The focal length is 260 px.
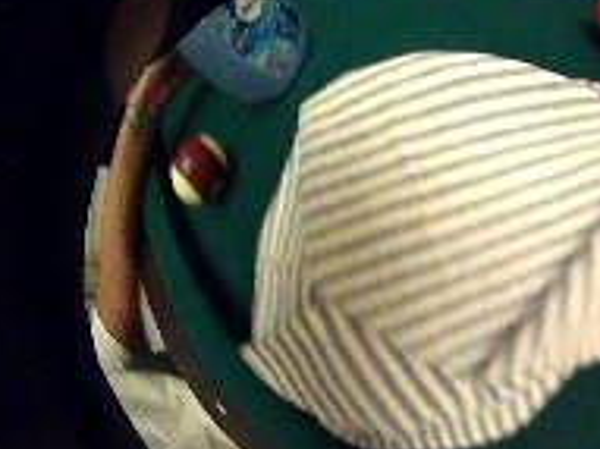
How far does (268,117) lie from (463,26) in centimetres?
17.0

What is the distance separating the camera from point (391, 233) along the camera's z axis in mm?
118

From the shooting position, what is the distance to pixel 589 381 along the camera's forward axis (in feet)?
0.213

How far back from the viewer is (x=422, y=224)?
0.360ft

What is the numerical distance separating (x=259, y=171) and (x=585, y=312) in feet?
0.748

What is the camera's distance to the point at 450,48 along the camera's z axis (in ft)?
0.434

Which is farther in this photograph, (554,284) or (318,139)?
(318,139)

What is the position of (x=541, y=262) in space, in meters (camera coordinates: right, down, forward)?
(0.102, 0.020, 0.076)

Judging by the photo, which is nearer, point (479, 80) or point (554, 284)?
point (554, 284)

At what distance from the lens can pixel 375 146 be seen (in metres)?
0.131

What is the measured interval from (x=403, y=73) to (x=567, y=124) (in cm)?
10.4

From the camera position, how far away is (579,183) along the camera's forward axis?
67 mm

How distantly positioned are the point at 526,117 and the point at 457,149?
0.149ft

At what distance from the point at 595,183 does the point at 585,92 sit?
0.067 metres

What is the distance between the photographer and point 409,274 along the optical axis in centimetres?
11.0

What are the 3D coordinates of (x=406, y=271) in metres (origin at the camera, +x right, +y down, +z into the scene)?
(0.048, 0.022, 0.112)

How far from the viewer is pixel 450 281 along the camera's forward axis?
0.100 meters

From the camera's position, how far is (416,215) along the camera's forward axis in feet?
0.367

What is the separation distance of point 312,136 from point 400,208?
73mm

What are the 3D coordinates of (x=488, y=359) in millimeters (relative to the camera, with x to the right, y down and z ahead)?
(75, 66, 85)
